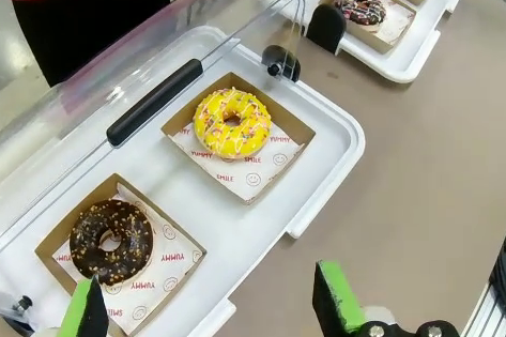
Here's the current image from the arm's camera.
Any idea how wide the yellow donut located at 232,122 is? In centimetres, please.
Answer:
9.2 cm
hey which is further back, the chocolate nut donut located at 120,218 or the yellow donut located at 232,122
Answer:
the yellow donut
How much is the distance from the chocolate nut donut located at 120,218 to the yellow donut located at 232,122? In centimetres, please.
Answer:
18.5 cm
